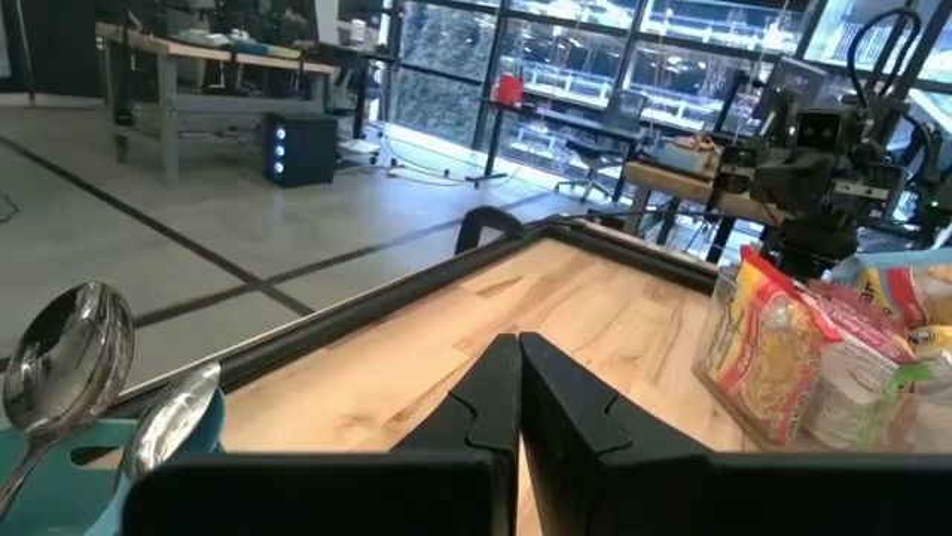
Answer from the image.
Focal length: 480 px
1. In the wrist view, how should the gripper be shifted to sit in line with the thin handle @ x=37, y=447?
185 millimetres left and 74 millimetres down
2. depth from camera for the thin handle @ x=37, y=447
189 millimetres
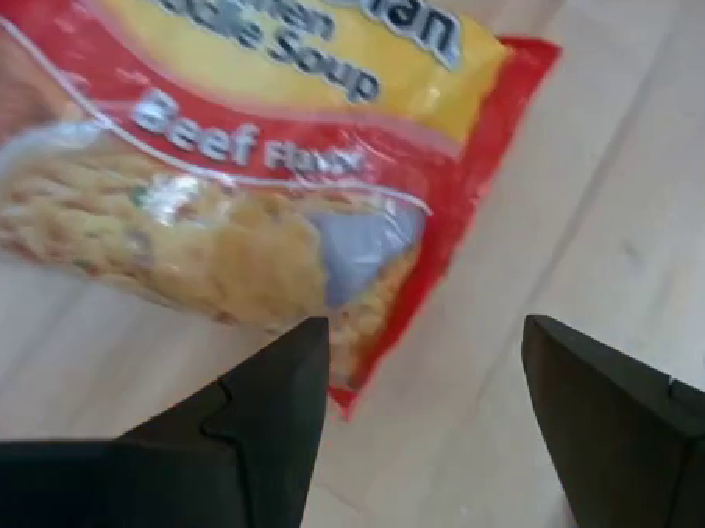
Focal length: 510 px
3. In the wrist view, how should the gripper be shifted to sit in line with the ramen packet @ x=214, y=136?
49 millimetres left and 41 millimetres up
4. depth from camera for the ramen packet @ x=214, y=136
112 millimetres
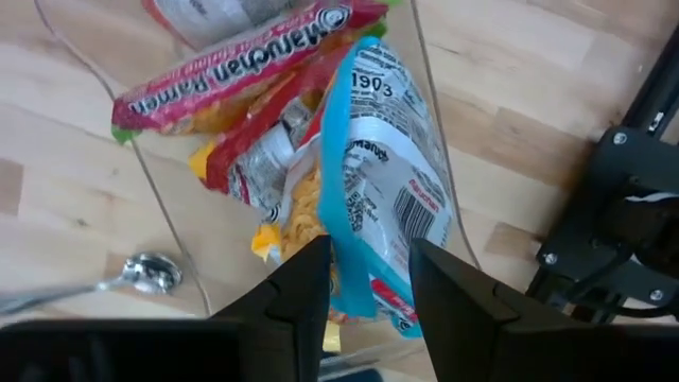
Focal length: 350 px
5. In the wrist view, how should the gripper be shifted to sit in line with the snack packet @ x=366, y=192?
1 millimetre left and 13 millimetres up
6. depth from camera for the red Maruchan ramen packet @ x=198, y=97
158 millimetres
